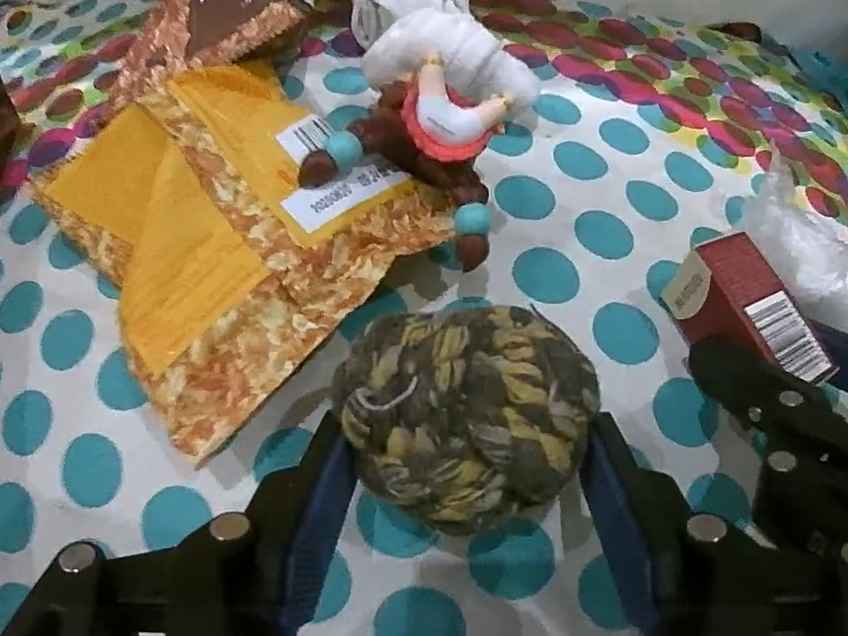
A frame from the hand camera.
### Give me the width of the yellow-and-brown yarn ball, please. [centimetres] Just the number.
5.3

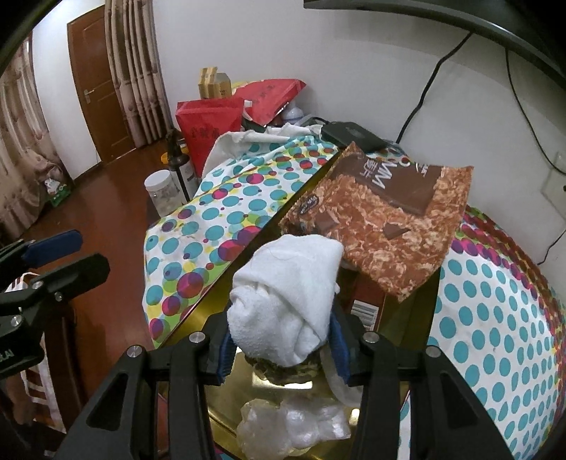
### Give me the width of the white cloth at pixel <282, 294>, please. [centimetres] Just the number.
4.5

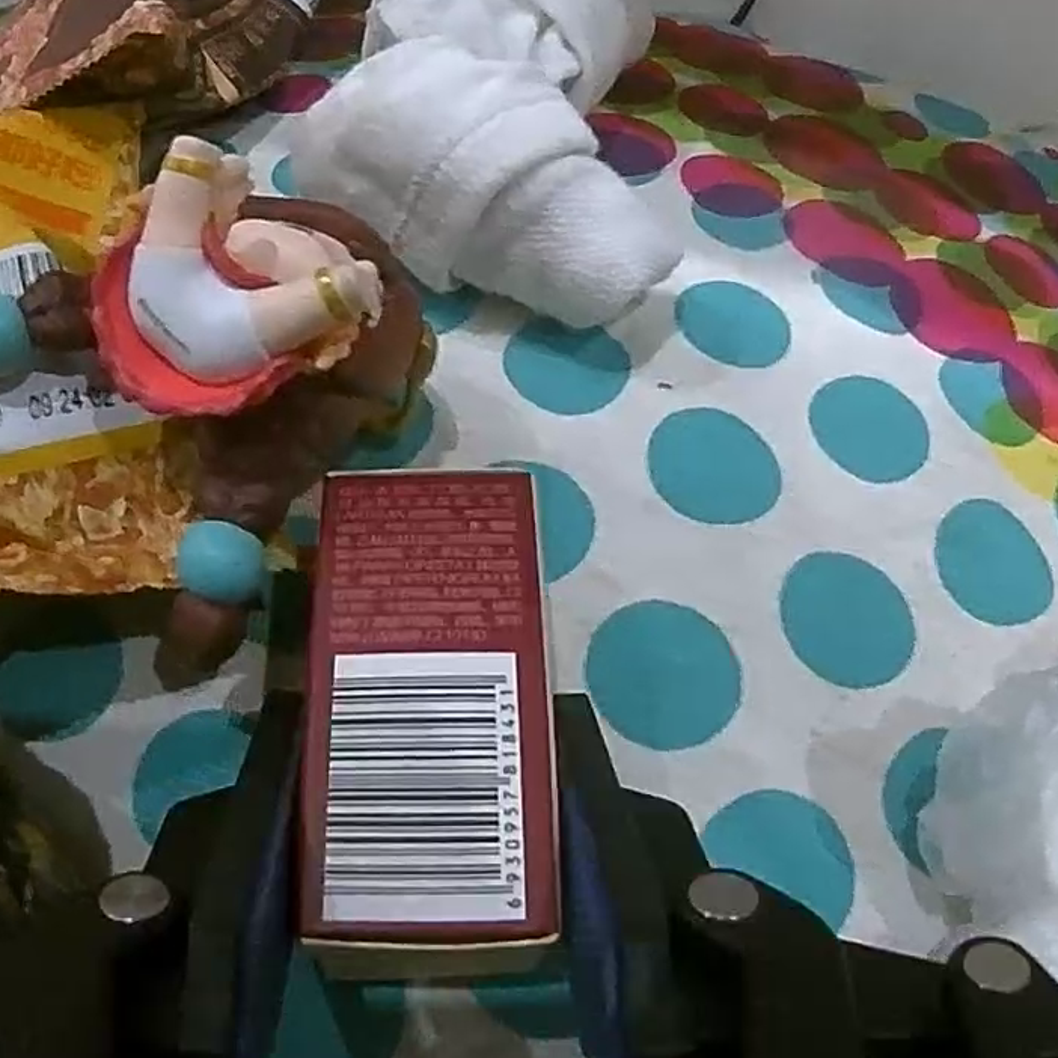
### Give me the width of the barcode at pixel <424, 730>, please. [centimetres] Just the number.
2.1

